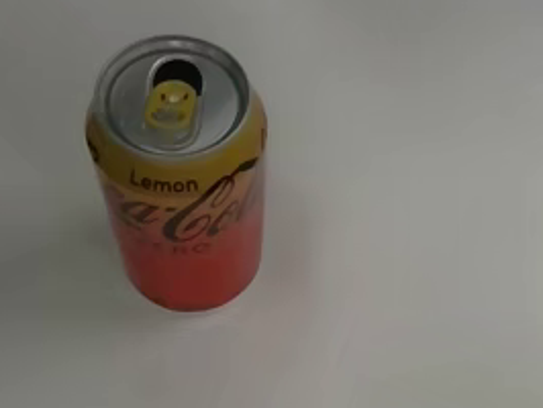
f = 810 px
width across the can at x=180, y=176 (cm) ... 5.9
depth of the can at x=180, y=176 (cm) ... 27.4
